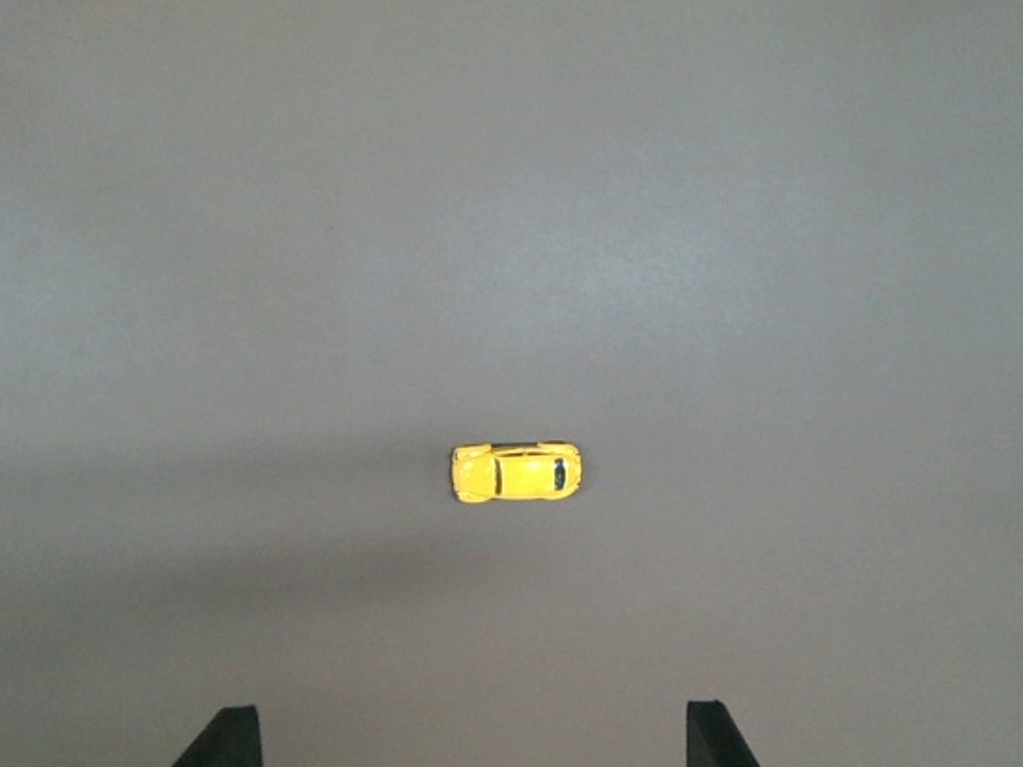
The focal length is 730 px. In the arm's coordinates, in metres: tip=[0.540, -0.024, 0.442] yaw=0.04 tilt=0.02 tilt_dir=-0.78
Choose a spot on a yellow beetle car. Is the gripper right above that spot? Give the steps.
Yellow beetle car: at (531, 471)
Where the gripper would land: (498, 454)
Gap right in the picture ≈ 0.026 m
Gap up in the picture ≈ -0.013 m
Picture right, in the arm's axes = (cos(yaw), sin(yaw)) = (cos(0.04), sin(0.04)) = (0.999, 0.040)
Picture up, in the arm's axes = (-sin(yaw), cos(yaw)) = (-0.040, 0.999)
Move = gap right * picture right + gap up * picture up = 0.026 * (0.999, 0.040) + (-0.013) * (-0.040, 0.999) = (0.026, -0.012) m
Target = tip + move = (0.540, -0.024) + (0.026, -0.012) = (0.566, -0.036) m
Length of the move = sqrt(0.026^2 + (-0.012)^2) = 0.029 m
Lined up (within 0.02 m)? 0.029 >= 0.02, so no
